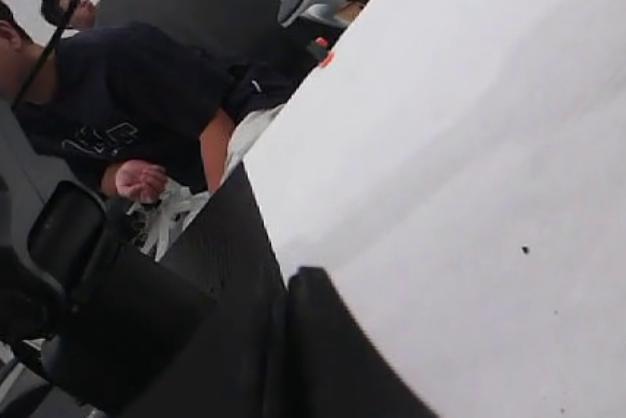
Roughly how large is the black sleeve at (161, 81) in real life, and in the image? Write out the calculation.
True size ≈ 23.0 cm
Endpoints: (108, 52), (215, 110)
Apparent size = √((215 - 108)² + (110 - 52)²) = 122 px
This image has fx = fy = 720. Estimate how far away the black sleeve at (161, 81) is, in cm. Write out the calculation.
Distance = focal length · true size / apparent size = 720 · 23.0 / 122 = 135.7 cm
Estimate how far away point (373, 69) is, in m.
0.558
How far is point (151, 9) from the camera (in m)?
1.604
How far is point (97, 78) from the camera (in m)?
1.349
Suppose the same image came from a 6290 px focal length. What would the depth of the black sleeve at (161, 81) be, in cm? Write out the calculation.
Distance = focal length · true size / apparent size = 6290 · 23.0 / 122 = 1185.8 cm
